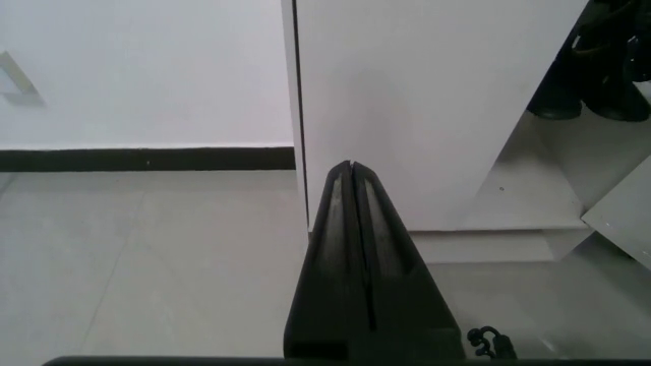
[INFO] farther of the point at (98, 84) and the slippers @ (600, 70): The point at (98, 84)
[INFO] viewer distance to the point at (241, 109): 55 cm
[INFO] the point at (34, 261) distance to camera: 52 cm
[INFO] the point at (34, 261) → the slippers @ (600, 70) length: 80 cm
[INFO] the point at (39, 62) observed depth: 48 cm
[INFO] the point at (19, 247) to the point at (39, 62) straight line: 30 cm
